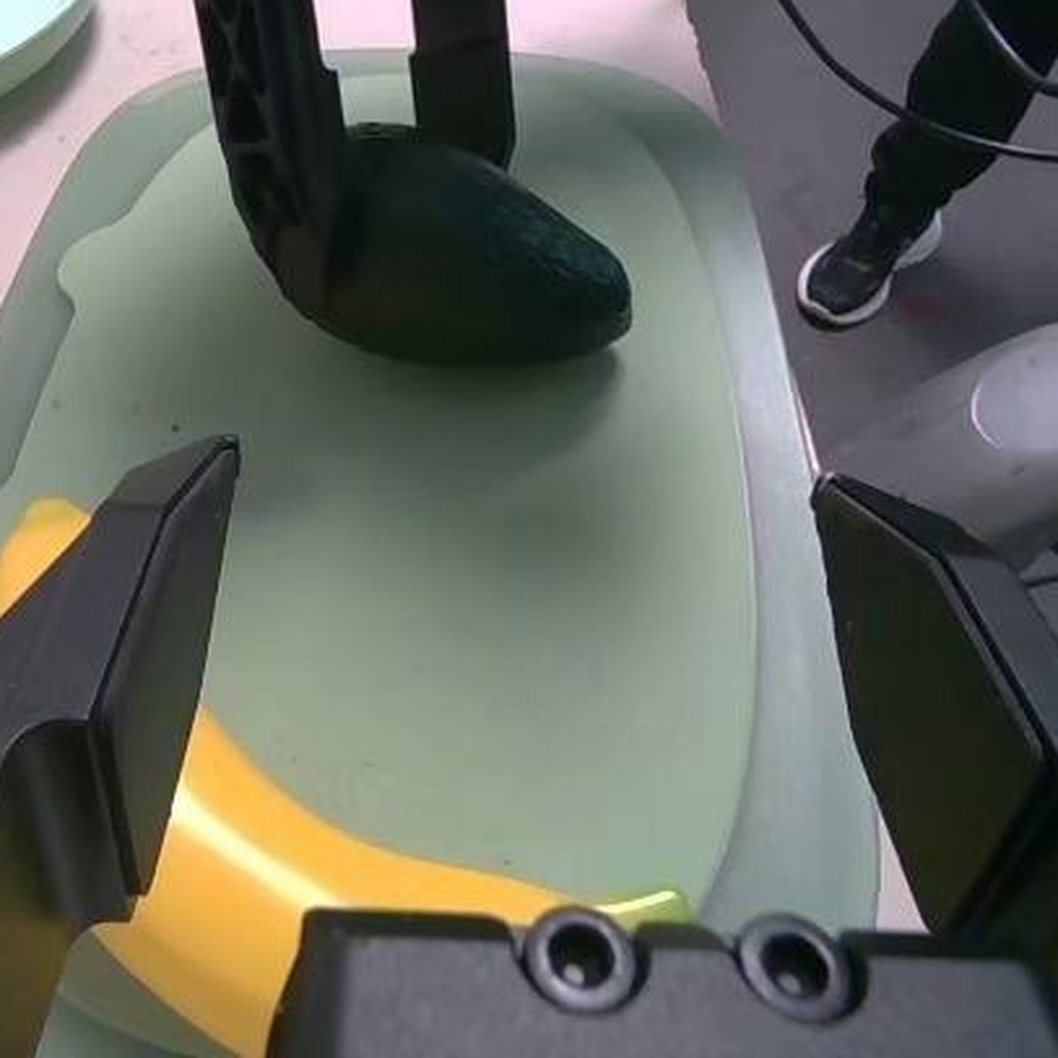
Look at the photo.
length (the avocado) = 0.063 metres.
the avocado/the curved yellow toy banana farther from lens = The avocado.
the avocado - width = 0.042 metres.
